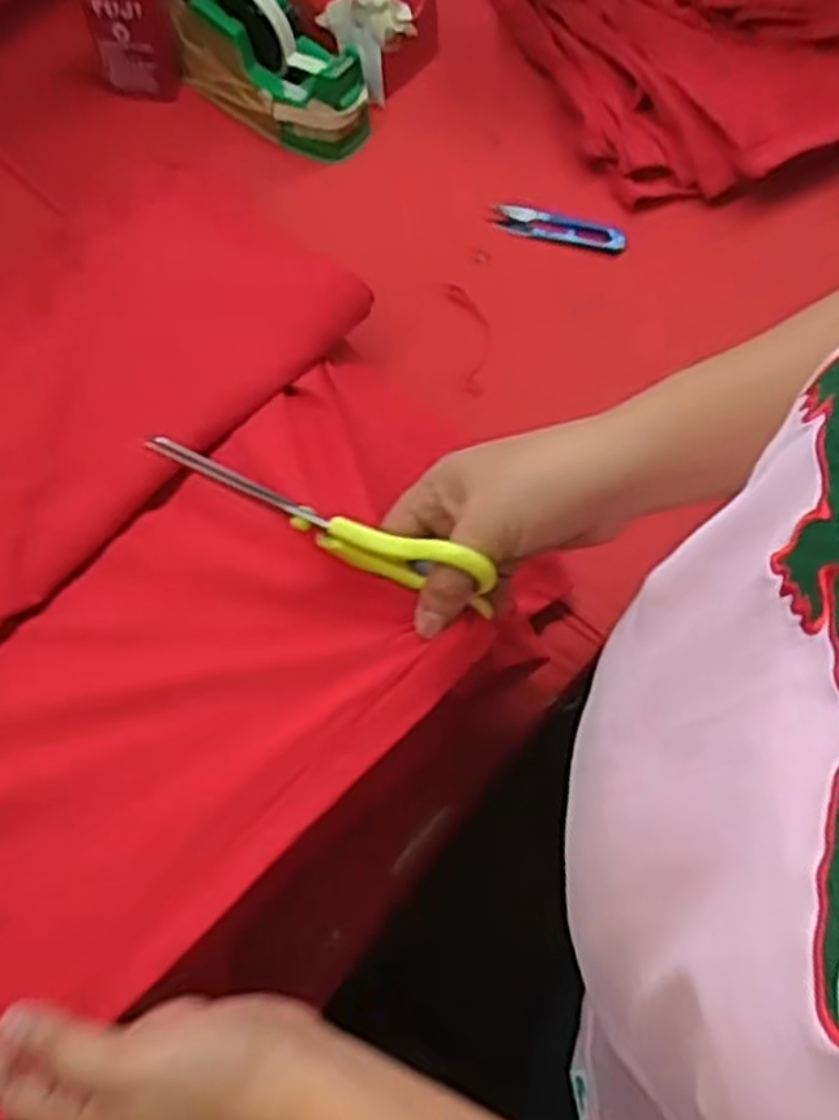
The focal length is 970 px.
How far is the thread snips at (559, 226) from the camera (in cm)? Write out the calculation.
Edge pixels: (492, 214), (627, 246)
Actual size ~ 10.6 cm
Size in pixels = sqrt((627 - 492)**2 + (246 - 214)**2) = 139 px
Depth = focal length * actual size / size in pixels = 970 * 10.6 / 139 = 74.0 cm
